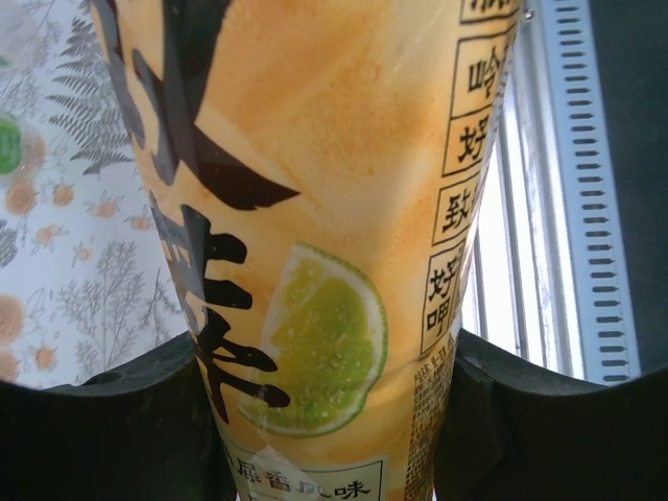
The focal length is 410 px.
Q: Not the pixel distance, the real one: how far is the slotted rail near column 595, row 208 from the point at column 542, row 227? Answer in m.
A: 0.046
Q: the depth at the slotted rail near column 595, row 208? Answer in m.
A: 0.325
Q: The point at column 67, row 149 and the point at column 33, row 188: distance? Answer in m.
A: 0.045
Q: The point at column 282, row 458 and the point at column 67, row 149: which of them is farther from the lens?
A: point at column 67, row 149
